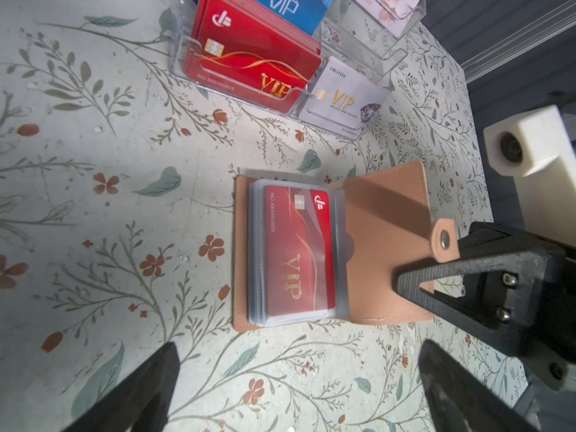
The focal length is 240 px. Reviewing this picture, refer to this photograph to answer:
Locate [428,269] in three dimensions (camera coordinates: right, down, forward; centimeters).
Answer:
(9.1, 3.2, 15.3)

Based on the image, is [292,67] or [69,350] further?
[292,67]

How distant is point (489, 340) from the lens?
14.7cm

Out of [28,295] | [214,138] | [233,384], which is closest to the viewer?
[28,295]

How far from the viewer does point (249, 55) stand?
0.171 meters

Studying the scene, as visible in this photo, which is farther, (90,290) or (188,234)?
(188,234)

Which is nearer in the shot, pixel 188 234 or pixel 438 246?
pixel 438 246

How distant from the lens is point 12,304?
0.113 meters

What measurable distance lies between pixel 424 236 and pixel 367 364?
0.146 meters

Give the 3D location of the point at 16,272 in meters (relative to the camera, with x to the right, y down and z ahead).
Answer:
(-0.124, 0.024, 0.116)

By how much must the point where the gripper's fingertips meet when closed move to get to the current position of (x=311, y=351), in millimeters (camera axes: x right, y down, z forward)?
(17, 53, 106)

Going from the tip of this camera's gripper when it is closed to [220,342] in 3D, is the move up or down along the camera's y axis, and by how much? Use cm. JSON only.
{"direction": "down", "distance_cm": 2.6}

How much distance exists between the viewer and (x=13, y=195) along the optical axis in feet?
0.392

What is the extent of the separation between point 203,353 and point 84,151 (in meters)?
0.129

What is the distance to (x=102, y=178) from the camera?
0.140 metres

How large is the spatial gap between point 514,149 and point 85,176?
24.6 cm

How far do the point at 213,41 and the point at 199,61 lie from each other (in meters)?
0.016

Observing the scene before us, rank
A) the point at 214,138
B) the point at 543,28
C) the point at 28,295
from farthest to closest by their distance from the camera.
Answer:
1. the point at 543,28
2. the point at 214,138
3. the point at 28,295

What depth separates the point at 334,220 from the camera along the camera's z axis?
0.205 m

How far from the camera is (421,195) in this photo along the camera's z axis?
0.529ft

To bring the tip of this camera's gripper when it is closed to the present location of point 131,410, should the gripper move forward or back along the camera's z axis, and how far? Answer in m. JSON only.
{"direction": "back", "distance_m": 0.023}

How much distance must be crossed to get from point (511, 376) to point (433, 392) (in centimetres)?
56.5

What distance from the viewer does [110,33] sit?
15.5cm

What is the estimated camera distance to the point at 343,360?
8.59 inches

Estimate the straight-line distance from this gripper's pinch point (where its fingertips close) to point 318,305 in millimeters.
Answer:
90

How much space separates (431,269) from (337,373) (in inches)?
4.85

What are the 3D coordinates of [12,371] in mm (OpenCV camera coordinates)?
(-120, 63, 110)
